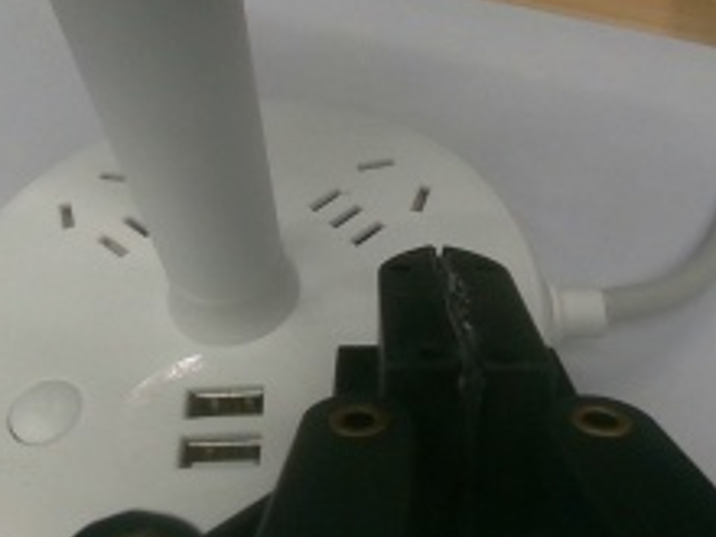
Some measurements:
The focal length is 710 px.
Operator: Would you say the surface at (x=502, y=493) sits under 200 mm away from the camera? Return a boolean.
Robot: True
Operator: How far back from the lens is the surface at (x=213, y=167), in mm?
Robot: 98
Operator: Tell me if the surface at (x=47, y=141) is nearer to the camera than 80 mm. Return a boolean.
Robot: False
